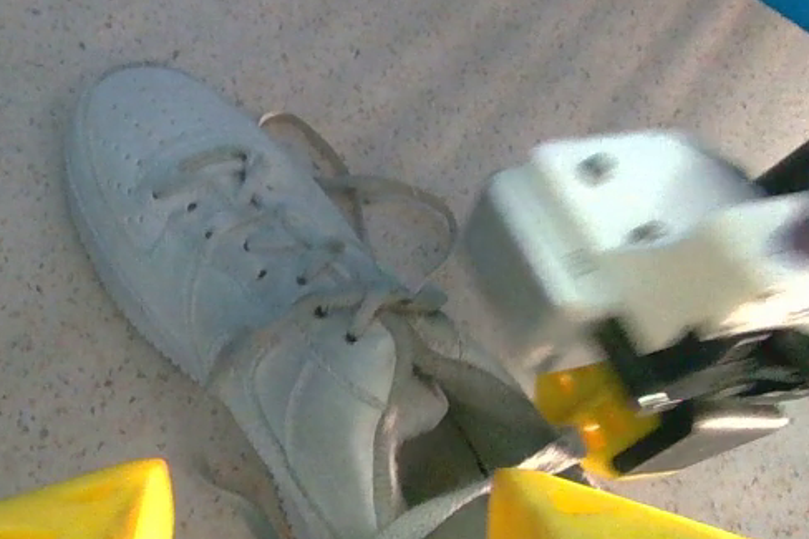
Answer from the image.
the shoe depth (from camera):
16.3 cm
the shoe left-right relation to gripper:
right
